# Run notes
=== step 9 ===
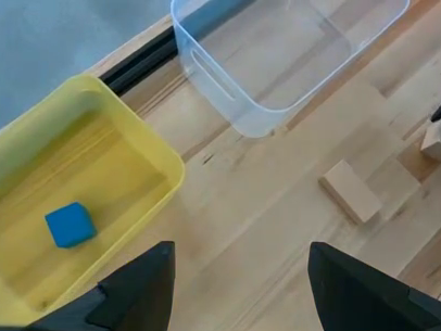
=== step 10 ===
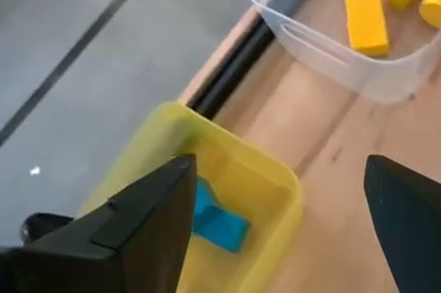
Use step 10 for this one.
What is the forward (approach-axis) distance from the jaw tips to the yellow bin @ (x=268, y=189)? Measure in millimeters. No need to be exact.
163 mm
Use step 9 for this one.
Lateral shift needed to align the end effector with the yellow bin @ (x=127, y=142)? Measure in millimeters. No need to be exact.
left 98 mm
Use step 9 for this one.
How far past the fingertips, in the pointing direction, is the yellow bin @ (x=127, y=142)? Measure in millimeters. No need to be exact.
244 mm
